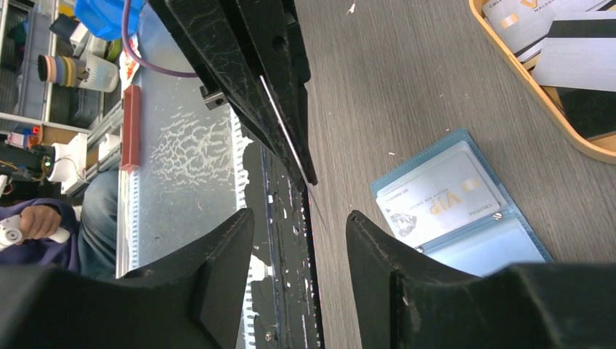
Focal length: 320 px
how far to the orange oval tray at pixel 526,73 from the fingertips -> 19.6 centimetres
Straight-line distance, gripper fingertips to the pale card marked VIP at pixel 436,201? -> 17.1 centimetres
